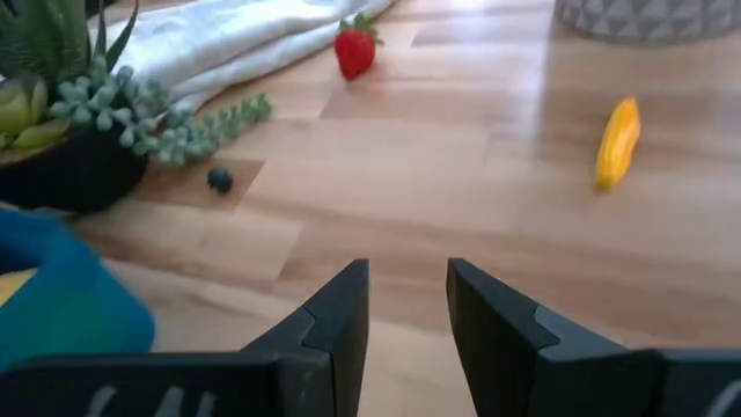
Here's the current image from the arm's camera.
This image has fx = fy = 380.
Tell me the distance from the viewpoint to the small dark berry located at (219, 178). Use centimetres.

About 23.2 cm

How far vertically does the plant located at (68, 129) sit from the gripper's forward line, in the gripper's own frame, in centimetres?

Up: 2.5 cm

Up or down, going by the wrist camera, to point the end effector at the strawberry located at (356, 51)?

Up

How far to the side of the end effector does the small dark berry located at (219, 178) lie, in centimetres?

Left: 11.0 cm

Determine if the strawberry located at (356, 51) is positioned left of the end effector.

Yep

Relative to the TCP, is the plant located at (68, 129) off to the right?

Nope

